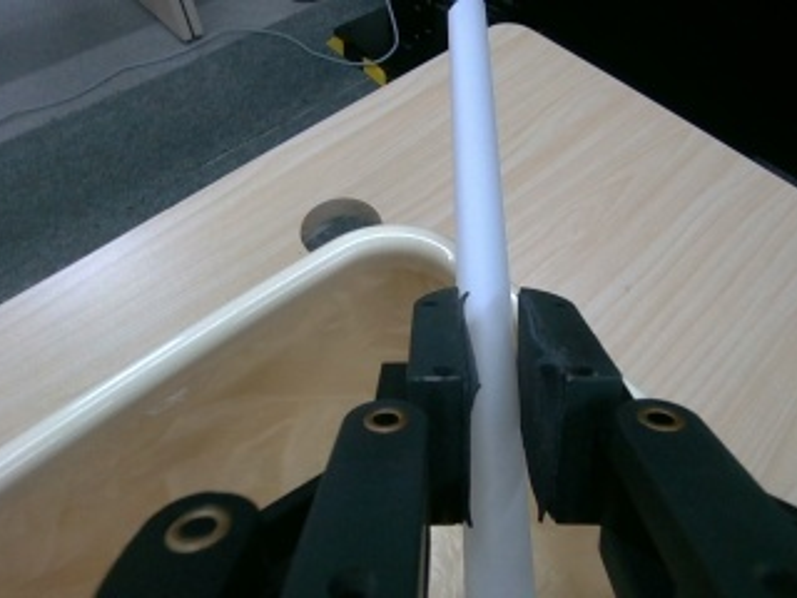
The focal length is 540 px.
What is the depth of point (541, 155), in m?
0.368
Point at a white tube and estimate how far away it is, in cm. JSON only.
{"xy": [496, 546], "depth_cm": 8.4}
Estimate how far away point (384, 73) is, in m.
1.378
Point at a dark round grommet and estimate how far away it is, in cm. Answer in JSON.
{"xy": [344, 215], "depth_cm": 33.6}
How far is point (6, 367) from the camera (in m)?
0.273
